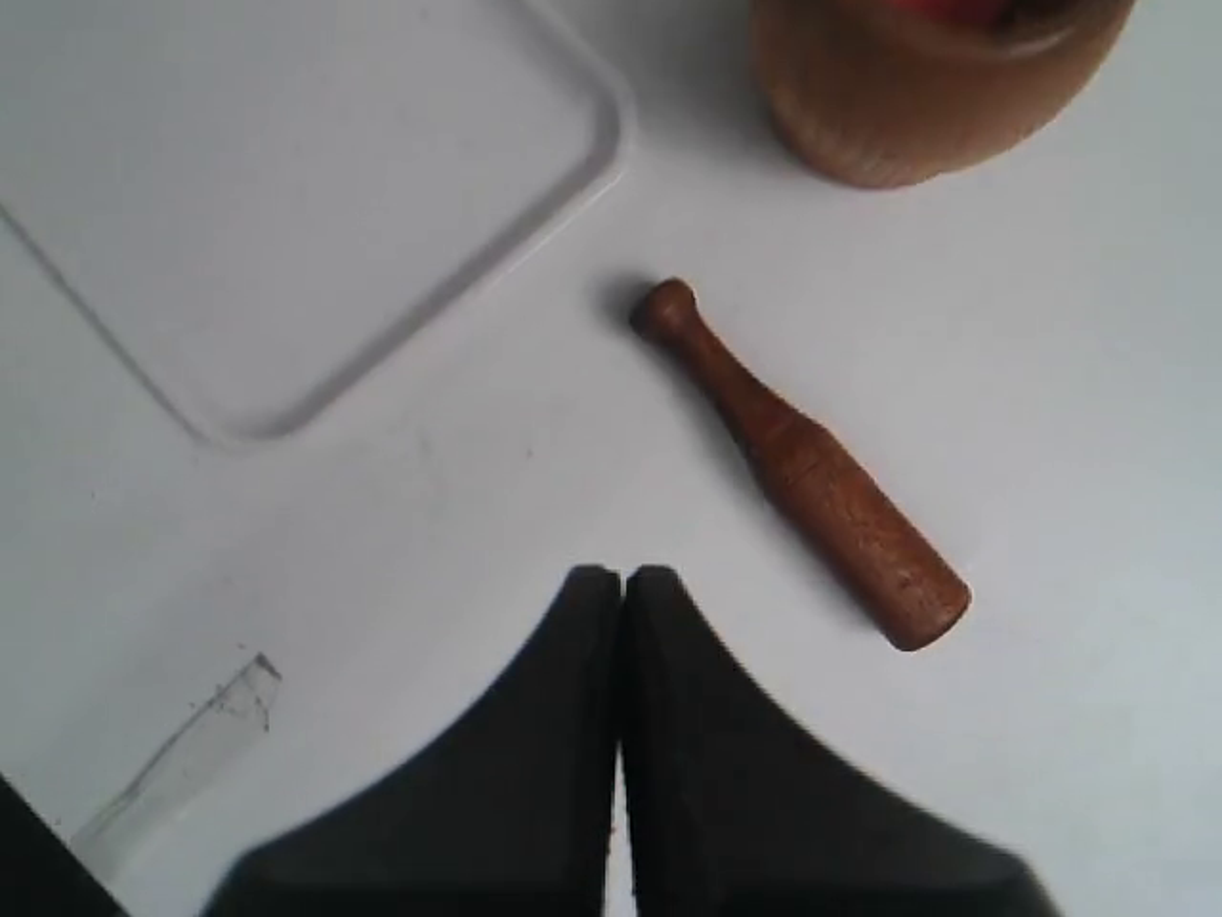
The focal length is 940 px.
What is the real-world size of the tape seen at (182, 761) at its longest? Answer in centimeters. about 9.2 centimeters
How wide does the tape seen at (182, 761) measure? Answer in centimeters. about 2.0 centimeters
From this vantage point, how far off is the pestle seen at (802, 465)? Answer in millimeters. about 296 millimeters
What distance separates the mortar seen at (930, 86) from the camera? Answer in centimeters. about 23.6 centimeters
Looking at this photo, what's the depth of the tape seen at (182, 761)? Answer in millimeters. about 326 millimeters
